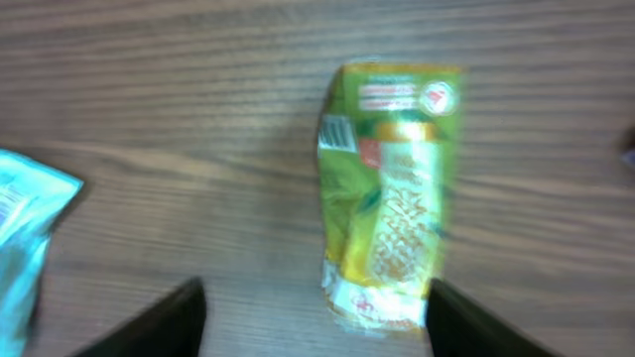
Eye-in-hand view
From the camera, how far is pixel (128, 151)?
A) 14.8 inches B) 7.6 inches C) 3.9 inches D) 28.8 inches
B
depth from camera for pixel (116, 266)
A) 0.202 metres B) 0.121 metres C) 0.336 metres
A
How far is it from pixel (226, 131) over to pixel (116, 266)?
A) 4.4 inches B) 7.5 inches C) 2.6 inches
A
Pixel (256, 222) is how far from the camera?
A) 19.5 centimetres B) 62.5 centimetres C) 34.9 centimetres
A
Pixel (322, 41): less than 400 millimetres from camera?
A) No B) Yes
B
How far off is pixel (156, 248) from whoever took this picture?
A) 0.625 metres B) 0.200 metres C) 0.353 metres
B
